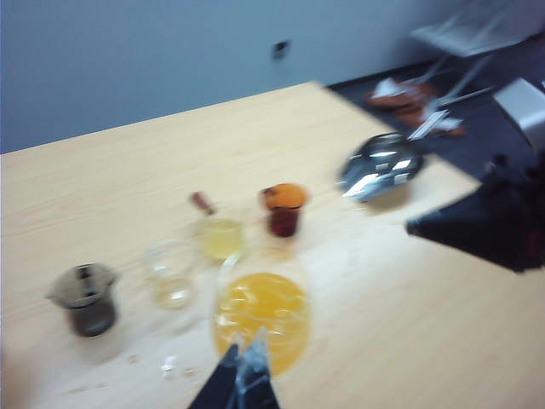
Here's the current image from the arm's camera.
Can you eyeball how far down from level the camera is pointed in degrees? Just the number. 41
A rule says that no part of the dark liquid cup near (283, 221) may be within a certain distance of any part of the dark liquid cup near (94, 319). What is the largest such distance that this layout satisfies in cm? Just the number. 23.5
